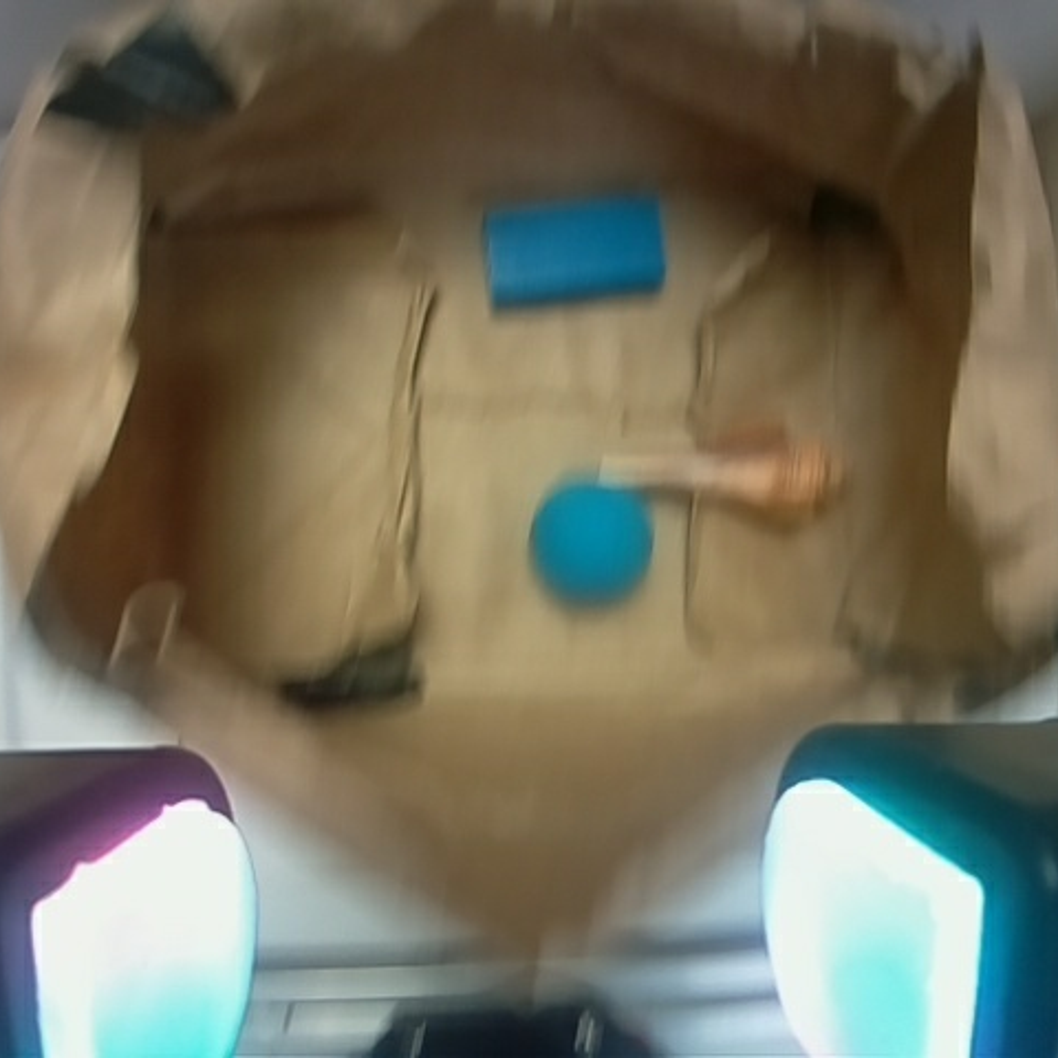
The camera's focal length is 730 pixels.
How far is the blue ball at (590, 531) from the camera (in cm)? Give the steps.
True size ≈ 3.8 cm
Opposite edges: (590, 483), (590, 605)
Apparent size = 605 - 483 = 122 px
Depth = focal length × true size / apparent size = 730 × 3.8 / 122 = 22.7 cm
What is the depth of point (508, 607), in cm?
25.5
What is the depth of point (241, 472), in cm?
25.2
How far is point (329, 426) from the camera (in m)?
0.253
